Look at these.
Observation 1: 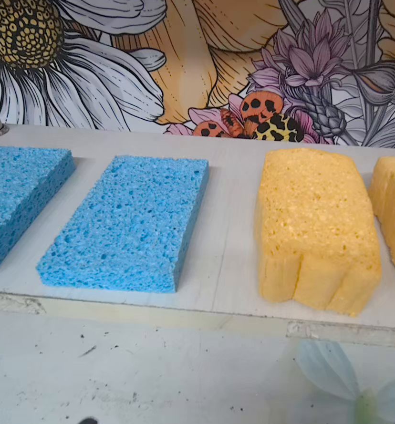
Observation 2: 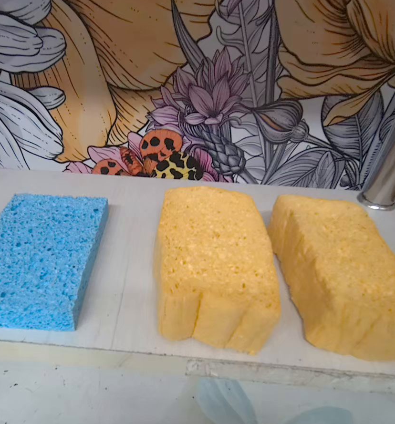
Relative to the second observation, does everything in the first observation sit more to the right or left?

right

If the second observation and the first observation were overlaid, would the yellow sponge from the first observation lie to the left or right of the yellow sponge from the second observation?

right

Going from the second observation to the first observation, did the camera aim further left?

yes

